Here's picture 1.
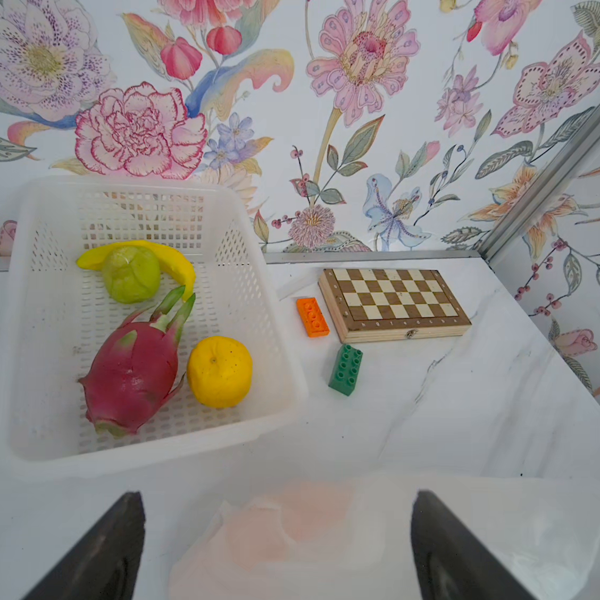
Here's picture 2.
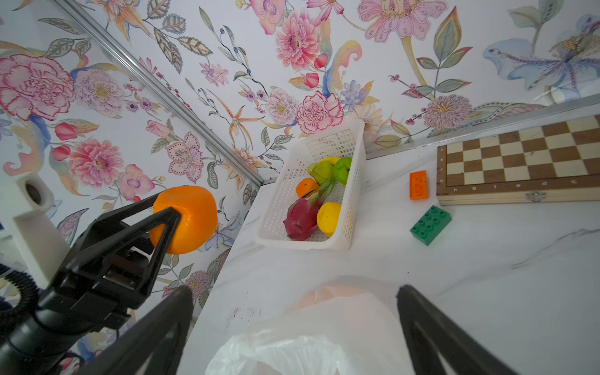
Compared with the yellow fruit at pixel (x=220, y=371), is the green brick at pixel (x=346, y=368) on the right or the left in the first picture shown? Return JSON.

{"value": "right"}

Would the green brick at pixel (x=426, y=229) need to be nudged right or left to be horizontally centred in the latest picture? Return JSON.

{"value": "left"}

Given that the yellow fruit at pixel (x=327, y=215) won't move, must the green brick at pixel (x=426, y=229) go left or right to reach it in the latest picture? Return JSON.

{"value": "left"}

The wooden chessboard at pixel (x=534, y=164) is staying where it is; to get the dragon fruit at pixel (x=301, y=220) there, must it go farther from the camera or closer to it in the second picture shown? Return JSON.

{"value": "closer"}

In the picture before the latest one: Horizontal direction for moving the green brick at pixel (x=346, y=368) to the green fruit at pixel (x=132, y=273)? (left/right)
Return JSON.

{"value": "left"}

